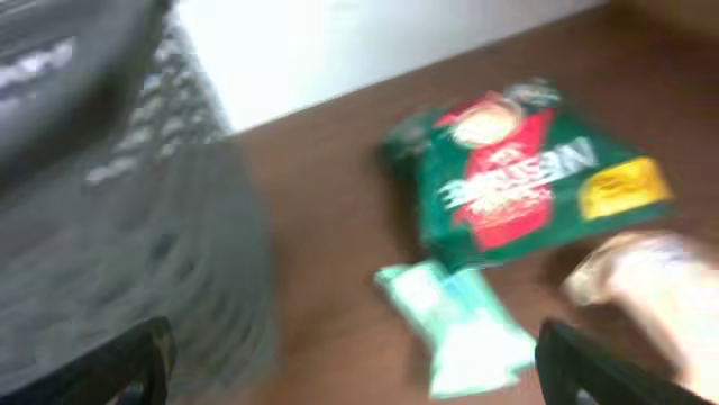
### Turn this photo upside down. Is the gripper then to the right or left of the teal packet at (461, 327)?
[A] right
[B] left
[A]

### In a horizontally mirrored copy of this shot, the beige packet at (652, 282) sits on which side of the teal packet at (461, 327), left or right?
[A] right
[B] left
[B]

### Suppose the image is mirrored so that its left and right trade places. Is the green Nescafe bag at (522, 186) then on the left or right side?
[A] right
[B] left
[B]

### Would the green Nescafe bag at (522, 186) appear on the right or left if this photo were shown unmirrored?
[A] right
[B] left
[A]

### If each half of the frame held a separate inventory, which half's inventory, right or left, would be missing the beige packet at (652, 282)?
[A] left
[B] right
[A]

